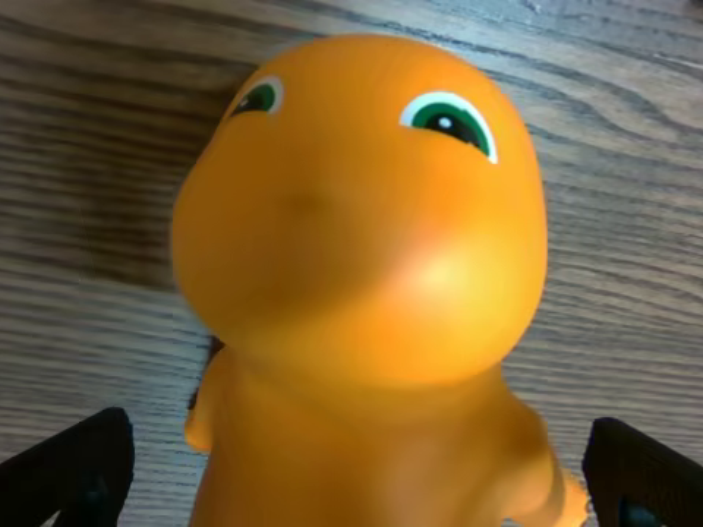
(1) Tell me how far into the scene the spot at x=270, y=41 sits, measured from the camera.
Options: 4 inches | 6 inches
Solution: 4 inches
(2) Tell me how far into the scene the spot at x=5, y=453 sits, measured from the camera.
Options: 7 inches | 11 inches | 5 inches | 15 inches
Solution: 5 inches
(3) Tell me how far into the scene the spot at x=601, y=335 sits, measured from the camera.
Options: 11 inches | 3 inches | 6 inches
Solution: 6 inches
(4) Tell me how far into the scene the spot at x=665, y=88 sits, measured from the camera.
Options: 2 inches | 1 inch | 9 inches | 5 inches
Solution: 5 inches
(5) Tell me how far into the scene the spot at x=503, y=27 sits, measured from the camera.
Options: 9 inches | 1 inch | 2 inches | 4 inches
Solution: 4 inches
(6) Tell me how far into the scene the spot at x=136, y=287 sits, measured from the camera.
Options: 2 inches | 5 inches
Solution: 5 inches
(7) How far would I have to move to get from the spot at x=5, y=453 to the spot at x=503, y=27 in a straight line?
Options: 4 inches | 7 inches
Solution: 7 inches
